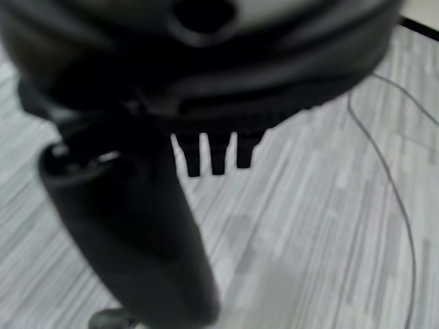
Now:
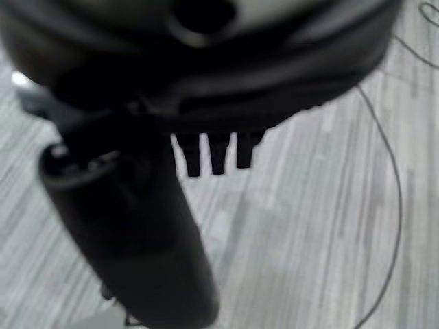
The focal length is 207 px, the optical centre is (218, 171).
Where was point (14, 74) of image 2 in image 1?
hidden
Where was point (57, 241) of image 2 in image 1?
[57, 264]
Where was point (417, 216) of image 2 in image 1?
[430, 291]
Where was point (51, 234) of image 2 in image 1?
[54, 255]
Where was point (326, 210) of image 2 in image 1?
[334, 271]
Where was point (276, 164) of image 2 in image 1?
[287, 213]
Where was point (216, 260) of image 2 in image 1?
hidden
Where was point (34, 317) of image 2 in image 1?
out of view
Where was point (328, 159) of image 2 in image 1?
[341, 216]
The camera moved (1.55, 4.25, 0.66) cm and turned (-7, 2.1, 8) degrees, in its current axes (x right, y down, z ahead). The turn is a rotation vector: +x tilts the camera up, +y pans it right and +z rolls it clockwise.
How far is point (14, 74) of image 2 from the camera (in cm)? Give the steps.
Match in image 1: hidden, so can't triangulate
Estimated depth ≈ 62.8 cm
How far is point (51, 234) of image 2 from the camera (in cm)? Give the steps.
Match in image 1: (54, 255)
Lens distortion: small
Without the rotation = (54, 255) rotated by (7, -2.1, -8) degrees = (61, 250)
Disparity in y = 250 - 234 = 16 px
Pixels from centre = 250 - 171 = 79 px
Depth = (focal length * move down - pixels from centre * move ahead) / disparity = (207 * 4.25 - 79 * 0.66) / 16 = (879.75 - 52.14) / 16 = 827.61 / 16 = 51.7 cm
